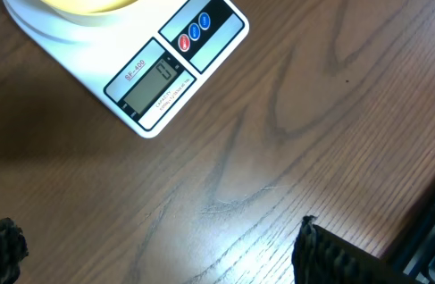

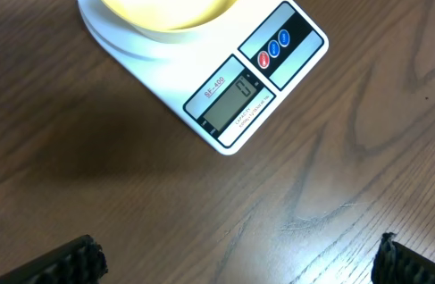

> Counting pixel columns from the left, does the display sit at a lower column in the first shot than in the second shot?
yes
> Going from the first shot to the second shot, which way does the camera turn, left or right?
left
